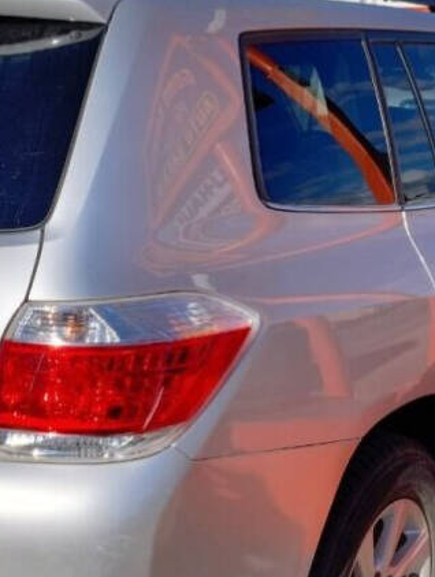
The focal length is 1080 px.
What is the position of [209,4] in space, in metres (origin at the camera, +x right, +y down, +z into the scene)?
(-0.02, -0.62, 2.31)

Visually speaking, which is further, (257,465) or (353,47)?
(353,47)

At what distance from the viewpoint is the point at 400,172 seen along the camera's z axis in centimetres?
281

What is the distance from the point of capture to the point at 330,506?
7.61 feet

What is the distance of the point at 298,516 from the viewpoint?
7.25ft

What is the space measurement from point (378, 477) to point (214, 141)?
2.83ft

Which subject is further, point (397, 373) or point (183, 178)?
point (397, 373)

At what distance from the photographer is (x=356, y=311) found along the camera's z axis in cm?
235

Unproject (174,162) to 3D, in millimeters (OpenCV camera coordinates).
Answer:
(-84, -247, 2089)

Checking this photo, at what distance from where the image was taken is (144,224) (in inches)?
78.8

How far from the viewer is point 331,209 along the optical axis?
8.09 feet

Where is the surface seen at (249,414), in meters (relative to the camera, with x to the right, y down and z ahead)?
(0.06, 0.24, 2.05)

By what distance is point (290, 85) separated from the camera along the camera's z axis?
249 cm

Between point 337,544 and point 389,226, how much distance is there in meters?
0.76

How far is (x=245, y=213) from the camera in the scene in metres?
2.20

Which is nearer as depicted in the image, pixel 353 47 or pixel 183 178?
pixel 183 178

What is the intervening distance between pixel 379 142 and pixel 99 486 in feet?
4.22

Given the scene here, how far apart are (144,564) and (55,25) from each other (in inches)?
41.7

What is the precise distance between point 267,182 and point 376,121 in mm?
625

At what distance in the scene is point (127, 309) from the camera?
1.95 metres

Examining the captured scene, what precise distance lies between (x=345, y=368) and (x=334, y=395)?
7 centimetres
